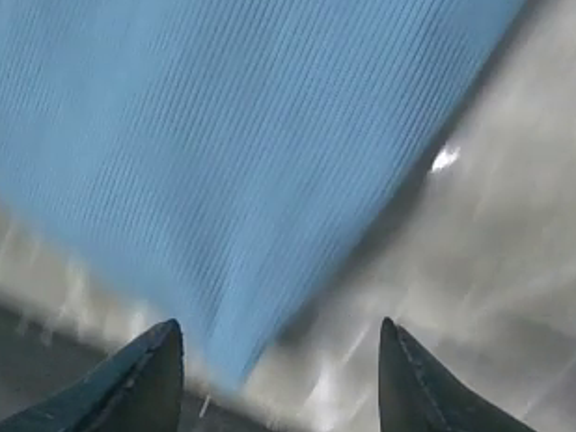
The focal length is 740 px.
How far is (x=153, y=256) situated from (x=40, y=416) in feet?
0.32

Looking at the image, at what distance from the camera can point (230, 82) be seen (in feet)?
0.58

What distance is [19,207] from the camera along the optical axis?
0.22m

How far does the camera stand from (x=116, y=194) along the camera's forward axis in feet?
0.64

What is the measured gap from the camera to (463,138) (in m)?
0.17

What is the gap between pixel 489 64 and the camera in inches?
6.65

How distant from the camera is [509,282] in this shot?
17.8 cm

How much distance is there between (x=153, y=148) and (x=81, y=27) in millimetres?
41

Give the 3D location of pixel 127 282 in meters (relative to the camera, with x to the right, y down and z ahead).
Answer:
(-0.044, 0.018, 0.203)

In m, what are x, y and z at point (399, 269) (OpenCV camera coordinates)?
(0.029, 0.014, 0.190)

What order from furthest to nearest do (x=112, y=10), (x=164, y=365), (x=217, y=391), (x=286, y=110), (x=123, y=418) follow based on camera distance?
(x=217, y=391) → (x=112, y=10) → (x=286, y=110) → (x=164, y=365) → (x=123, y=418)

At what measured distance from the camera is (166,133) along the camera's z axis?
7.37 inches

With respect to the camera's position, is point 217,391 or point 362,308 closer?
point 362,308

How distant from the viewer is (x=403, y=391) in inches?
4.27

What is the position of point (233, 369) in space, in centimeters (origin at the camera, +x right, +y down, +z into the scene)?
(-1.4, 3.9, 18.7)

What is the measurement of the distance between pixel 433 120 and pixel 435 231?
30 millimetres

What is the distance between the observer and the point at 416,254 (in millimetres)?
187

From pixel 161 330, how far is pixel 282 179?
0.05m

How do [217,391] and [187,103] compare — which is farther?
[217,391]

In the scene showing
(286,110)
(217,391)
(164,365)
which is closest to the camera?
(164,365)

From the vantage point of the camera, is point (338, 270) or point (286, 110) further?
point (338, 270)

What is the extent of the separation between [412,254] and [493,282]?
0.070 ft

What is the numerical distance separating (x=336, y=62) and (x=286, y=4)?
17mm
